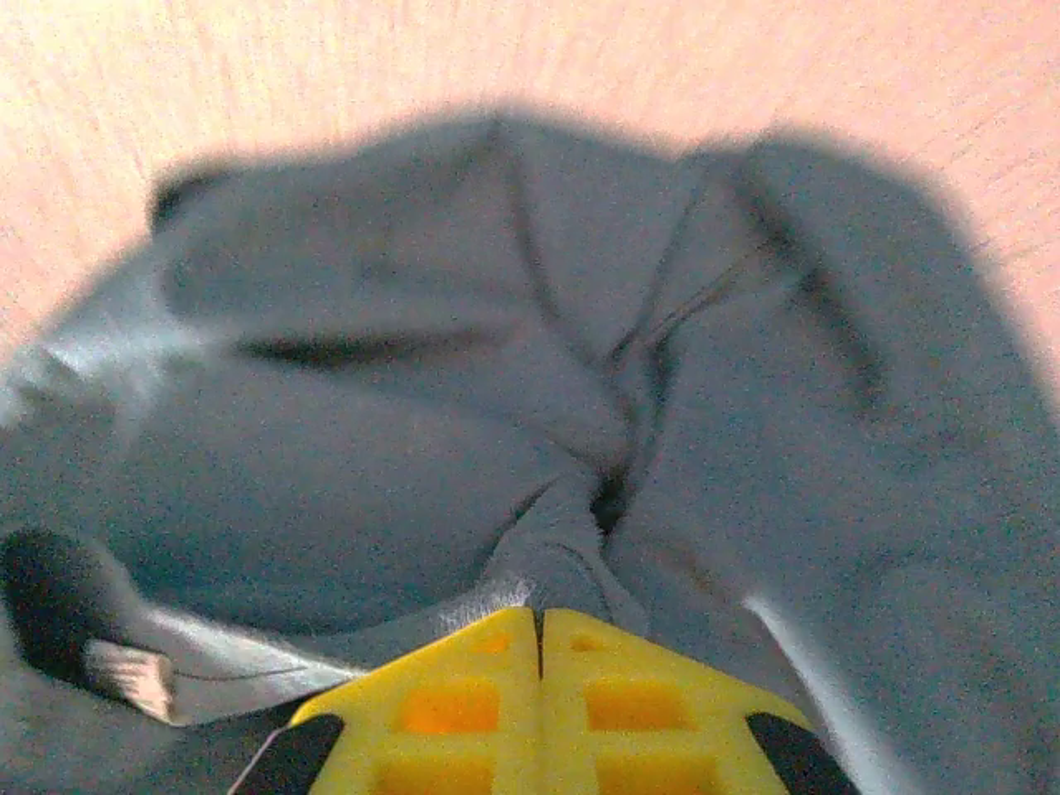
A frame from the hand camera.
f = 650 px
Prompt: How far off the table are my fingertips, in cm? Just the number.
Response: 14.2

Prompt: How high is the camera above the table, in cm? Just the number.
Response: 24.0

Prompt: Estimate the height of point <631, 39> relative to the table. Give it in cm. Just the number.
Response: 0.0

